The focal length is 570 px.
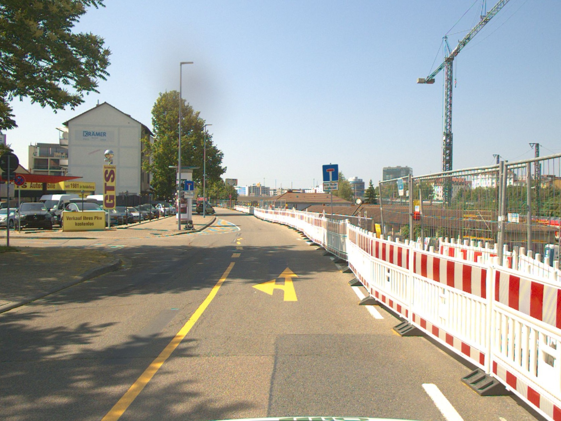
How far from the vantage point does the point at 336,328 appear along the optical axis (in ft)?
23.8

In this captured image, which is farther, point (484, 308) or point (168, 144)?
point (168, 144)

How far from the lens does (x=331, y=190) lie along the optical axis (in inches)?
835

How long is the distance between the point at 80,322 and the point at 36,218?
29.3 m

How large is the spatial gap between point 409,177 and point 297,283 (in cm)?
333

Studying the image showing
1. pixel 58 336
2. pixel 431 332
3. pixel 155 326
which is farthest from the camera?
pixel 155 326

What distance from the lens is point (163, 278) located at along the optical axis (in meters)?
12.8

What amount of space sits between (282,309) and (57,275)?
6.44 meters

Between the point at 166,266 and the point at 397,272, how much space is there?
9.15m

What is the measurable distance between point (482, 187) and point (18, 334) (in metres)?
6.09

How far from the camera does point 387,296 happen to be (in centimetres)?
835

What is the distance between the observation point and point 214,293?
10374 mm

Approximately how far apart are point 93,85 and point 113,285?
10310mm

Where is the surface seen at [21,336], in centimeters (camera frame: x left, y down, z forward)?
(329, 153, 729)

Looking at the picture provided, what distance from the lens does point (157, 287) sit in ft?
38.2

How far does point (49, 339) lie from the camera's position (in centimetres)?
714

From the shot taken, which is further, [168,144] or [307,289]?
[168,144]

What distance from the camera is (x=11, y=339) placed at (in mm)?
7132

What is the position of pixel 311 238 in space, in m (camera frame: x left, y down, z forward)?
(-1.31, 1.12, 24.25)

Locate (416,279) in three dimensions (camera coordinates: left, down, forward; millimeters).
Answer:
(-1702, 821, 7066)

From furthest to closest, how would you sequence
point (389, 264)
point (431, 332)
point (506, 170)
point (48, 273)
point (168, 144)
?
point (168, 144) → point (48, 273) → point (389, 264) → point (431, 332) → point (506, 170)

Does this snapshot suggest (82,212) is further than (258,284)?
Yes

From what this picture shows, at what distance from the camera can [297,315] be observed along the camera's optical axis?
8.22m
